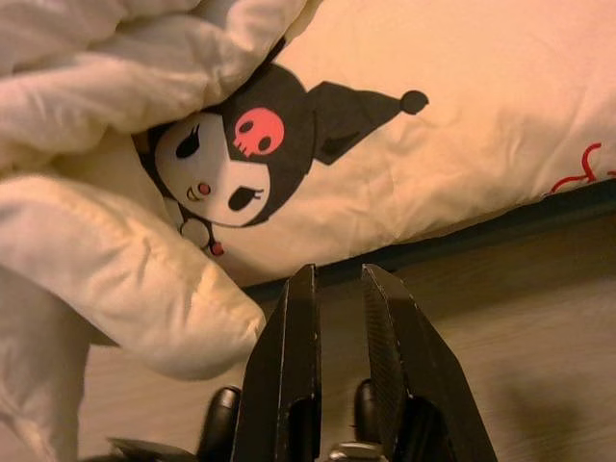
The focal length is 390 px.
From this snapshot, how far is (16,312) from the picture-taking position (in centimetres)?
20.9

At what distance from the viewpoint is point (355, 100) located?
29.6 centimetres

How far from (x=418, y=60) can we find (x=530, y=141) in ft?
0.33

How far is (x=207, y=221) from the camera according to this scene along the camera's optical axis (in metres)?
0.31

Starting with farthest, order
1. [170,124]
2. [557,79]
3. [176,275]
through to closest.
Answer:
[170,124] > [557,79] > [176,275]

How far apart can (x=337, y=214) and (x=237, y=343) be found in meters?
0.13

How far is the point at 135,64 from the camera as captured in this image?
0.803 feet

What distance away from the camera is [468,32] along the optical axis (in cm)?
29.3

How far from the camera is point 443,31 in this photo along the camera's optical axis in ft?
0.98

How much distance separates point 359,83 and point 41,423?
0.980ft

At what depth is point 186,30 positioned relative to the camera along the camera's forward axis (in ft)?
0.94

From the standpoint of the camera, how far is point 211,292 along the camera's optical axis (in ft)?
0.64

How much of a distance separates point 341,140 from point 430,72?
82 mm

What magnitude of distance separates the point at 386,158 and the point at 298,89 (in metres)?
0.09

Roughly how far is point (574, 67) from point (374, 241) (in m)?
0.18

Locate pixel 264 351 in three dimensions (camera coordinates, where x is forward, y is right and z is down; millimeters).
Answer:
(77, -8, 24)

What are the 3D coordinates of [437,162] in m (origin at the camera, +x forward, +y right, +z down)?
(0.277, 0.091, -0.047)

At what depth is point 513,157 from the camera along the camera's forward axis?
27.2cm

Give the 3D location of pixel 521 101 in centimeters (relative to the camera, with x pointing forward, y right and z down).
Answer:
(27.0, 14.7, -8.7)

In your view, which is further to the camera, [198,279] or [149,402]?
[149,402]

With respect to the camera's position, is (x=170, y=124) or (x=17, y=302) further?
(x=170, y=124)

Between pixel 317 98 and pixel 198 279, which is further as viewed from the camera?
pixel 317 98

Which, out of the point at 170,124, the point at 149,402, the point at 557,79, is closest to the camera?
the point at 557,79
